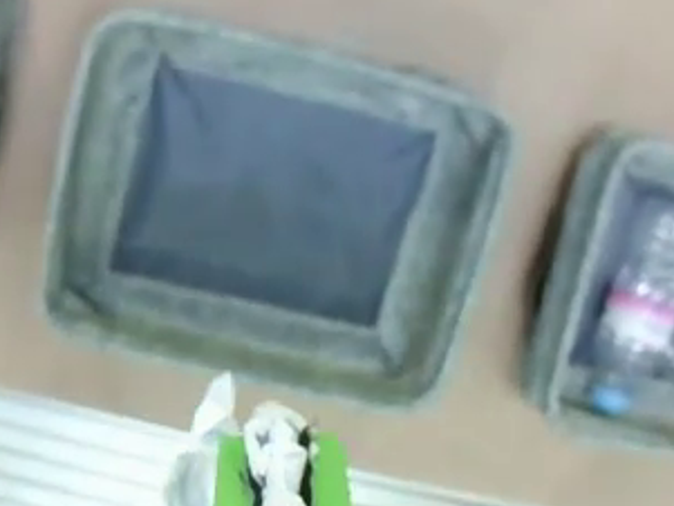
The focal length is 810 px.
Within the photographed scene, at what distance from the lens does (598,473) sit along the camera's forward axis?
0.688 m

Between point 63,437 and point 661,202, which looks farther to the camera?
point 63,437

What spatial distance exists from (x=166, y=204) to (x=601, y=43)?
0.349 metres

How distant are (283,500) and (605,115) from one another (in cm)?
55.0

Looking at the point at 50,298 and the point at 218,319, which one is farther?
the point at 218,319

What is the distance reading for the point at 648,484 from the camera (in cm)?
69.7

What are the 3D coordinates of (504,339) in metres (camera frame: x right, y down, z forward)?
(0.135, 0.068, 0.647)

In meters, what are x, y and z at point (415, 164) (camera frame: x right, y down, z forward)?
(0.058, -0.065, 0.598)

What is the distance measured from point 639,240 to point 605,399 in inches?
5.11

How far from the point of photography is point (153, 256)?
59.3cm

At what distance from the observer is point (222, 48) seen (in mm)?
553

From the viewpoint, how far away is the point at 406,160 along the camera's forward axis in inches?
23.46

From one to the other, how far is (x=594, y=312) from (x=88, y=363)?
1.324 ft

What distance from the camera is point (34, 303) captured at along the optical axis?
1.961 ft

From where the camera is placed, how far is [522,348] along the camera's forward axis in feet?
2.130

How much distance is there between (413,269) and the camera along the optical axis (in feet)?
2.006

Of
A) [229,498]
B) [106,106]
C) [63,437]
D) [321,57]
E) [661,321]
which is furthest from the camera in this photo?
[63,437]

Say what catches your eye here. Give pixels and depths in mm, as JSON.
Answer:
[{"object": "paper ball", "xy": [267, 446], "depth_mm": 137}]
